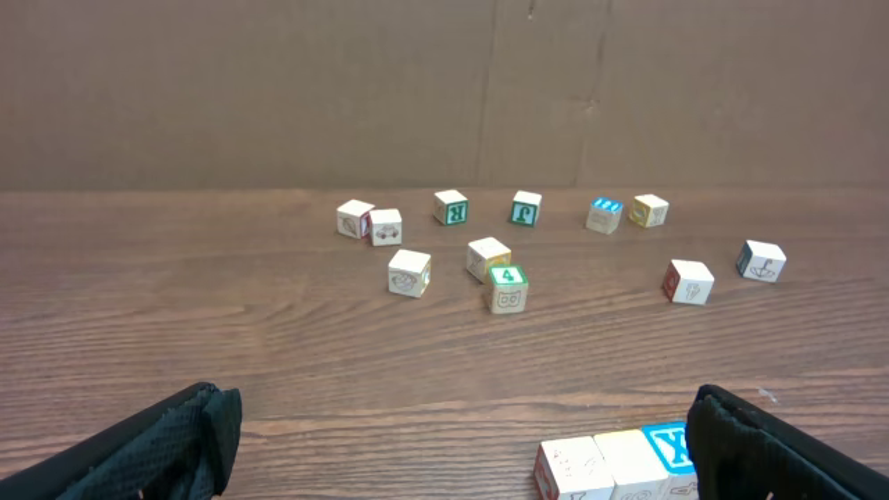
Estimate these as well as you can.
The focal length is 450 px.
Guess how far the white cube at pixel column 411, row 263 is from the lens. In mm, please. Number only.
399
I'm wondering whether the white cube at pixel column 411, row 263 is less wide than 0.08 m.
yes
